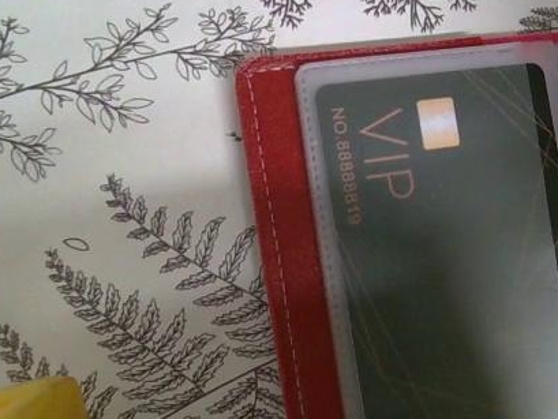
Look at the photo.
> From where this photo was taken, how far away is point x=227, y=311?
0.119 m
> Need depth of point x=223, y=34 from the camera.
0.122 m
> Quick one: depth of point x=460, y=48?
0.115 m
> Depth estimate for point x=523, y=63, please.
0.115 m
